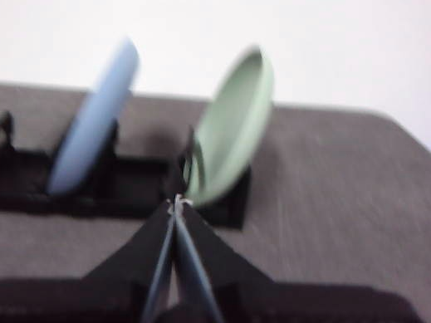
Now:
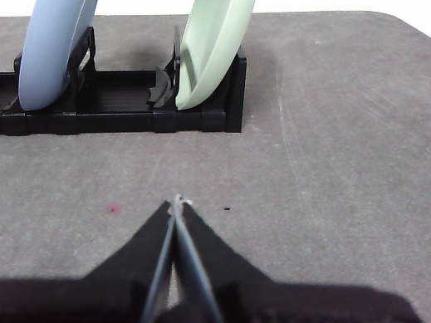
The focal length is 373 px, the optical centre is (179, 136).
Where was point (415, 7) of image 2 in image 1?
[411, 110]
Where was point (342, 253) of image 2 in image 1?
out of view
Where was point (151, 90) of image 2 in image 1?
[163, 180]
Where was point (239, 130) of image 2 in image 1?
[240, 228]
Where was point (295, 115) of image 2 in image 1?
[292, 217]
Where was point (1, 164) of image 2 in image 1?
[21, 245]
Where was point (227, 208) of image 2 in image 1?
hidden
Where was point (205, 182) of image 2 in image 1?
hidden
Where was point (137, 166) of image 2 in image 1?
hidden
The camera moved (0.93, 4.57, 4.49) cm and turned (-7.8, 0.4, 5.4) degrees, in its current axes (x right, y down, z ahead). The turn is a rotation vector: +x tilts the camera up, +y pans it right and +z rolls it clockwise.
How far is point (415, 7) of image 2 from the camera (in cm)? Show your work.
In image 1: (411, 110)
Lens distortion: small
Corrected for the turn = (411, 110) rotated by (7.8, -0.4, -5.4) degrees = (407, 36)
Parallax in y = 36 − 7 = 29 px
Pixels from centre = 36 − 136 = -100 px
Depth = (focal length × move down − pixels from centre × move ahead) ÷ parallax = (373 × 4.57 − (-100) × 4.49) ÷ 29 = (1704.61 − (-449)) ÷ 29 = 2153.61 ÷ 29 = 74.3 cm
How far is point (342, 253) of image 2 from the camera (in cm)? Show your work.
In image 1: out of view, so can't triangulate
Estimated depth ≈ 25.9 cm
